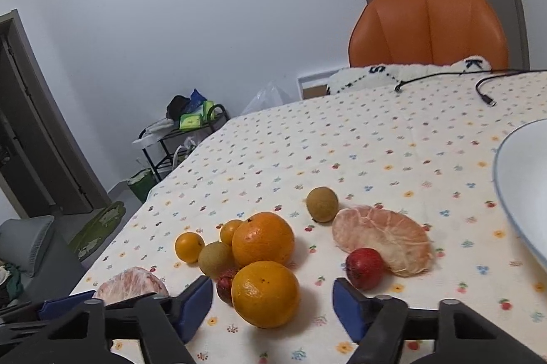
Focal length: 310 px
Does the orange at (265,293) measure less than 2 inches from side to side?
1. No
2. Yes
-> 2
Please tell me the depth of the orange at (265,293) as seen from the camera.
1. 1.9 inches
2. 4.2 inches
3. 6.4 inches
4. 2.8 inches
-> 3
